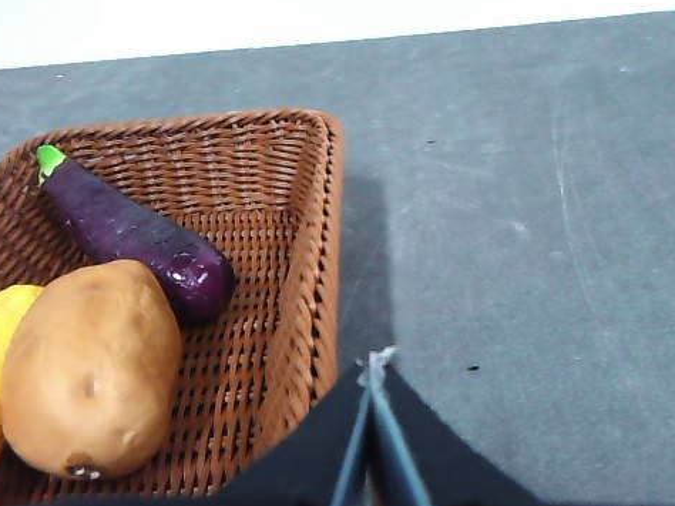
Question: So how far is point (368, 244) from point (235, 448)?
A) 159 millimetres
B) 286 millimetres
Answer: A)

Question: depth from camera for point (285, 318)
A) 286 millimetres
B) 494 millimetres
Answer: A)

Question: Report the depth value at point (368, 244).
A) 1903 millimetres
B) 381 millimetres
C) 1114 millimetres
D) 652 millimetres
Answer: B)

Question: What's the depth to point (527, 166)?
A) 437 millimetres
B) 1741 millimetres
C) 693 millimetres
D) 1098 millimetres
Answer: A)

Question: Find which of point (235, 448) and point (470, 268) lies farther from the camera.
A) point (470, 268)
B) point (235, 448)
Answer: A)

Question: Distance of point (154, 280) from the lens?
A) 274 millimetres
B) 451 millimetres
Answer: A)

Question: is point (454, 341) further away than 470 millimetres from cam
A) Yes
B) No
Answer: B)

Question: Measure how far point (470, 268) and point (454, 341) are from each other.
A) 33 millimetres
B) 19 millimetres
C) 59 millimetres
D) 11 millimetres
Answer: C)

